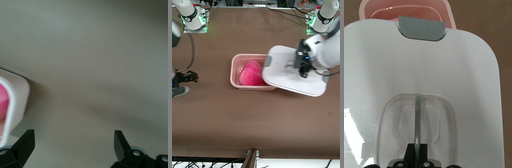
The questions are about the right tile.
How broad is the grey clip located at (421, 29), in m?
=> Approximately 0.028m
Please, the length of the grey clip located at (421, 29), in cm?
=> Approximately 6.3cm
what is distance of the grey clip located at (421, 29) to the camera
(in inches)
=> Approximately 8.1in
